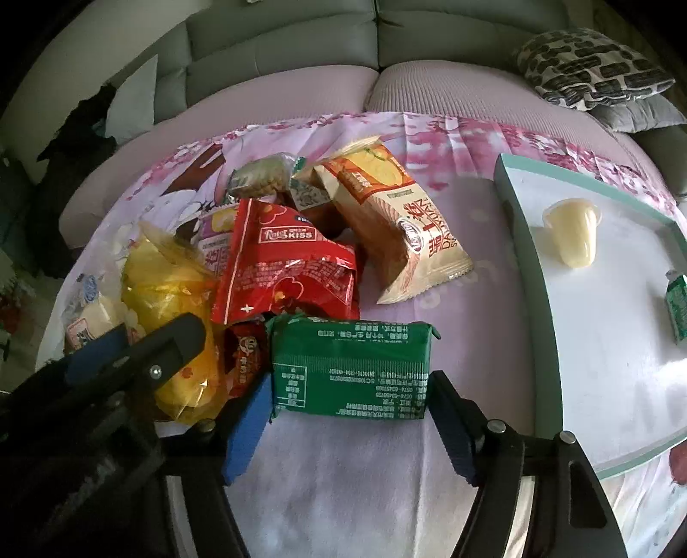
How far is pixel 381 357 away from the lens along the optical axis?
10.3 cm

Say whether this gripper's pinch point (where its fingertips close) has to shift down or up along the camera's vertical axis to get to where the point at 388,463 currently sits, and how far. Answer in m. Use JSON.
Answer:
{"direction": "down", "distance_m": 0.038}

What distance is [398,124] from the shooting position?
25.4cm

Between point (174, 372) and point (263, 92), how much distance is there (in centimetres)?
68.8

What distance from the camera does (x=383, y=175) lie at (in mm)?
132

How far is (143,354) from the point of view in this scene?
68mm

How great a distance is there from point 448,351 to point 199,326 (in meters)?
0.118

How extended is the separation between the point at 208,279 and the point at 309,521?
0.413ft

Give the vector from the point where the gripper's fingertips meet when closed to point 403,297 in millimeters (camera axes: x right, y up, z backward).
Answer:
(29, 40, -10)

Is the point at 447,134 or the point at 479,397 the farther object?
the point at 447,134

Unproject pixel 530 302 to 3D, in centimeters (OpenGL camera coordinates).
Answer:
(10.4, 0.0, -12.5)

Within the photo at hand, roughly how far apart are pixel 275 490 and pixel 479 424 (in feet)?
0.334

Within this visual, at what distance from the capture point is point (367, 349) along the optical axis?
10.4 centimetres

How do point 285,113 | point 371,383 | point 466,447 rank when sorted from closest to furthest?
point 466,447 < point 371,383 < point 285,113

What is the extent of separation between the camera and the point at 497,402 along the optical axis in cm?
11.1

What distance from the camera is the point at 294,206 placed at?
0.549 feet

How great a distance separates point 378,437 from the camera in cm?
11.3

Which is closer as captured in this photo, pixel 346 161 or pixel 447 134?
pixel 346 161

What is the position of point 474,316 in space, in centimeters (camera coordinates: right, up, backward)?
(7.0, -0.7, -13.4)

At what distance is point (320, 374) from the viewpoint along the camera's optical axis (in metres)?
0.107

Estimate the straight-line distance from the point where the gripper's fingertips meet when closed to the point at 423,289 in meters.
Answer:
0.062

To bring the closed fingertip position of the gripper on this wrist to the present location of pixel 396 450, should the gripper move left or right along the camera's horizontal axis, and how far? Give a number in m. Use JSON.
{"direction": "right", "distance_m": 0.022}

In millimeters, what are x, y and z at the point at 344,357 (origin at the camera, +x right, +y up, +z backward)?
(-2, -22, -106)

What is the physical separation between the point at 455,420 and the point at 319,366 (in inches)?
2.29

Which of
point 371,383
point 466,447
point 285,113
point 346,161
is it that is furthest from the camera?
point 285,113

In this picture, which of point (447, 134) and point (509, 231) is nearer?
point (509, 231)

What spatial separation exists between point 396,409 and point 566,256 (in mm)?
150
